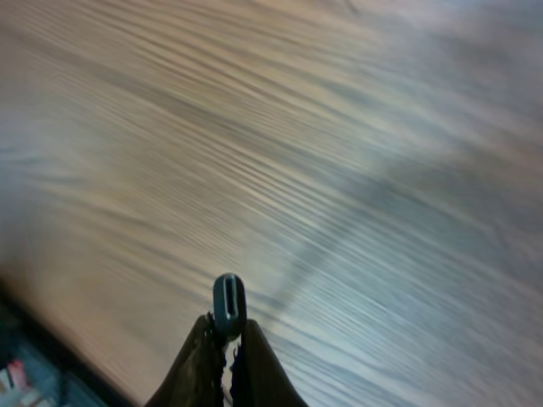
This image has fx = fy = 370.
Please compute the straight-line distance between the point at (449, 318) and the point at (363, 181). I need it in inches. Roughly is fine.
3 inches

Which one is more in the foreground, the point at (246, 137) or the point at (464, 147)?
The point at (464, 147)

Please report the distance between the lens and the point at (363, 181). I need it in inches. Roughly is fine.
7 inches

